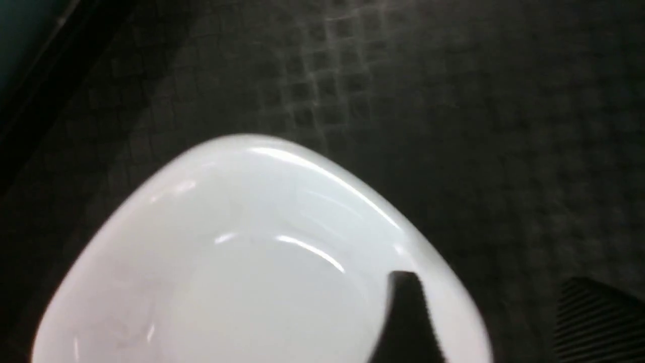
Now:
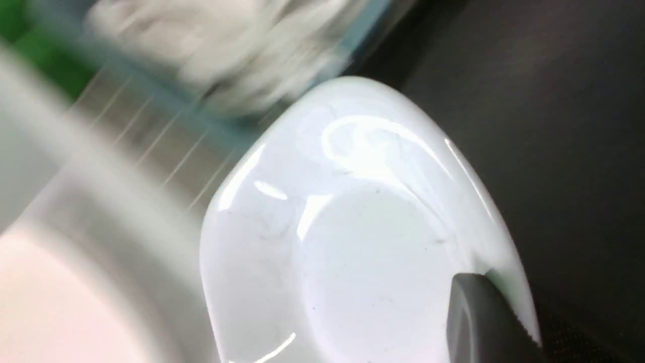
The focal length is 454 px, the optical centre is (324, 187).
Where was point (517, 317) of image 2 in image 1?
on the gripper
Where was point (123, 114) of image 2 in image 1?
out of view
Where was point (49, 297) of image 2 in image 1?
out of view
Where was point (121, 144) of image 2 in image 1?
out of view
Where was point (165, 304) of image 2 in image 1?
out of view
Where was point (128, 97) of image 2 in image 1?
out of view
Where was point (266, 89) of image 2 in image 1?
out of view
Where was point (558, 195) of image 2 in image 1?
out of view
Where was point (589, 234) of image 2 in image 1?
out of view
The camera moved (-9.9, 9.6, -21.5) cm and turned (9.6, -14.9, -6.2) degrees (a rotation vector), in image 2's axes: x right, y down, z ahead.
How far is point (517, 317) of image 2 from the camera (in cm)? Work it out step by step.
In image 1: it moves with the camera, so can't triangulate
Depth by eye ≈ 9.8 cm
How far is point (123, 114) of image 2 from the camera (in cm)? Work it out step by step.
In image 1: out of view, so can't triangulate
Depth by eye ≈ 47.3 cm
